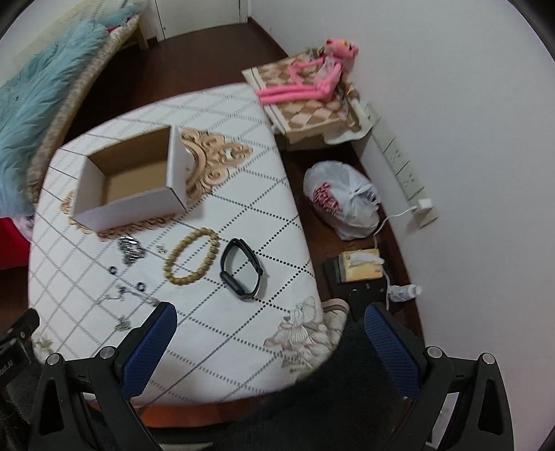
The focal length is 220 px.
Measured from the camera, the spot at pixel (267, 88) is 73.9 centimetres away.
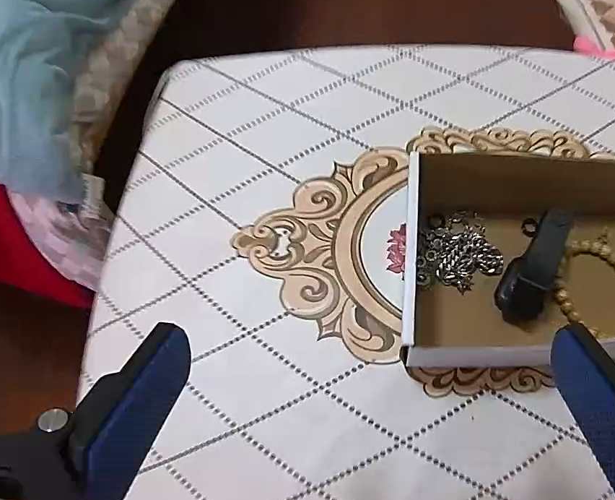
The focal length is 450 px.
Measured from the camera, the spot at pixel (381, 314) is 29.3 centimetres away.
